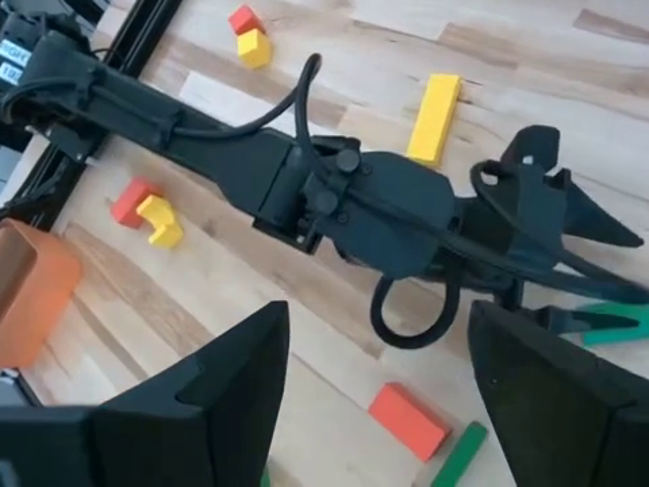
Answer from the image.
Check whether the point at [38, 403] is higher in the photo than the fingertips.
No.
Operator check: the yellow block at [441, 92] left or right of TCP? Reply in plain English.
Right, no doubt.
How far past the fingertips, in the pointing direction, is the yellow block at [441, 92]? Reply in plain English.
About 0.357 m.
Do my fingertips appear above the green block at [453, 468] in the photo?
Yes.
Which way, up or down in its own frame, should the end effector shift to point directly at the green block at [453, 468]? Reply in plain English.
In the tool frame, the vertical direction toward the green block at [453, 468] is down.
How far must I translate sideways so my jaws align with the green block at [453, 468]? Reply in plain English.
Maybe 0.075 m right.
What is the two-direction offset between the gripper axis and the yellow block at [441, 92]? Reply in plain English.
Move the gripper 0.086 m right and 0.047 m up.
